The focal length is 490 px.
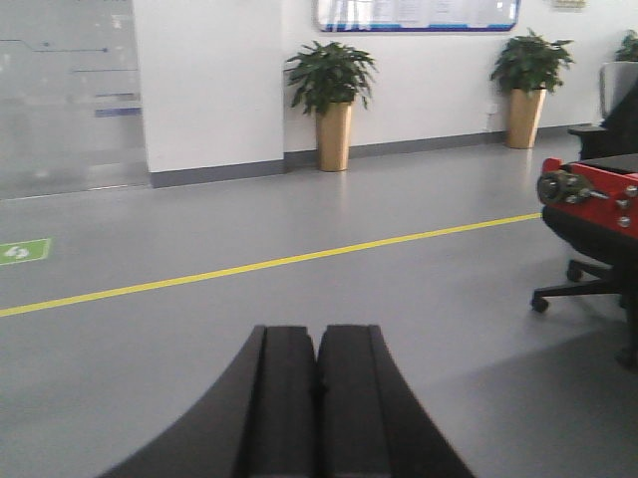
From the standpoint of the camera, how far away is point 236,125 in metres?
3.65

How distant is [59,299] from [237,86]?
2.07 metres

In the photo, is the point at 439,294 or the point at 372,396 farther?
the point at 439,294

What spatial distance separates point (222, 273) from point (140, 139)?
5.390 feet

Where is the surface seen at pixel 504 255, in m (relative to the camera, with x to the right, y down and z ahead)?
(0.933, 0.177, 2.339)

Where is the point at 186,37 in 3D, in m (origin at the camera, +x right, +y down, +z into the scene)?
(-0.799, -1.213, 3.351)

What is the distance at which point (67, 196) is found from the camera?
3287 mm

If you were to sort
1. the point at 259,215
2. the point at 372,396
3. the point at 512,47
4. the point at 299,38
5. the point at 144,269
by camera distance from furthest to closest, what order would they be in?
the point at 512,47, the point at 299,38, the point at 259,215, the point at 144,269, the point at 372,396

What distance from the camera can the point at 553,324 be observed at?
179.4 cm

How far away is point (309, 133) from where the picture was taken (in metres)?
3.96

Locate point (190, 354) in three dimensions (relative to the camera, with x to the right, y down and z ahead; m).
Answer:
(-0.381, 0.452, 1.651)

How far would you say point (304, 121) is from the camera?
3916mm

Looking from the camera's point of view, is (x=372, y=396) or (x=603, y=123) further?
(x=603, y=123)

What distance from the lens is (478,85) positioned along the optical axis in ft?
14.59

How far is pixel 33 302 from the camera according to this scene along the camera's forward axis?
198.8cm

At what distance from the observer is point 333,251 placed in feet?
7.94

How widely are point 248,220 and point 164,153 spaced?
41.97 inches

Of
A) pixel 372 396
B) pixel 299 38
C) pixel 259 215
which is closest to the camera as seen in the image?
pixel 372 396

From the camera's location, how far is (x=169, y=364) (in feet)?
5.25

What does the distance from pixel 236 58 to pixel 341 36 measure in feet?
2.89

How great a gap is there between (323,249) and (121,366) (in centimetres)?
112.3

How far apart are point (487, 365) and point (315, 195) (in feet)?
6.04

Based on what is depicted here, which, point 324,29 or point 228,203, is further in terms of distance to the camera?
point 324,29
